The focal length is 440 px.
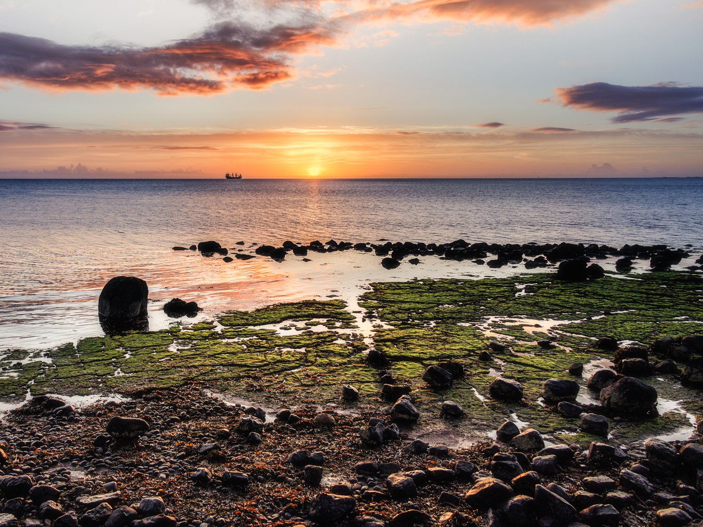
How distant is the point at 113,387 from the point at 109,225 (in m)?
52.0

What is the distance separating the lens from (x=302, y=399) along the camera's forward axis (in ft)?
33.7

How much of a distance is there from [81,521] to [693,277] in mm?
28410

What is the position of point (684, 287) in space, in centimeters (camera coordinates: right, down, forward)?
(1629, 119, 2172)

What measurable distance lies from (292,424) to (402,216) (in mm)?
68580

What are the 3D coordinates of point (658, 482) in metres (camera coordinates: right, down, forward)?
(4.88, 3.48, 7.07)

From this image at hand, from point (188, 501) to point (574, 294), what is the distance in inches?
744

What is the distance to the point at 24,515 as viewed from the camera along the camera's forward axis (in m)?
6.28

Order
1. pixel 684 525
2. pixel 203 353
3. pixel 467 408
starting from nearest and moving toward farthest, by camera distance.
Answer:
pixel 684 525 < pixel 467 408 < pixel 203 353

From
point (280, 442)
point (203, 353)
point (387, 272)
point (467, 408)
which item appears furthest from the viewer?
point (387, 272)

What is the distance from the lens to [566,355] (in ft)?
42.4

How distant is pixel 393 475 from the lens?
7137 mm

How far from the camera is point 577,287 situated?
21.8m

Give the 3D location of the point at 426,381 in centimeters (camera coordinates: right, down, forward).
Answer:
(188, 296, 1112)

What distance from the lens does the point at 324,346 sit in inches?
548

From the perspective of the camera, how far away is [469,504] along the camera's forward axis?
6.57 metres

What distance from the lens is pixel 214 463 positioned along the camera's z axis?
301 inches

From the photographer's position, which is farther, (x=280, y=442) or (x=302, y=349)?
(x=302, y=349)

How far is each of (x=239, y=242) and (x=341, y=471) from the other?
36.2m

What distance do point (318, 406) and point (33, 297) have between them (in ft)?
55.2

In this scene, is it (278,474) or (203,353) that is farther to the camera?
(203,353)

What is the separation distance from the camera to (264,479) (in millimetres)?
7199

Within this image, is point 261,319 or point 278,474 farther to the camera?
point 261,319
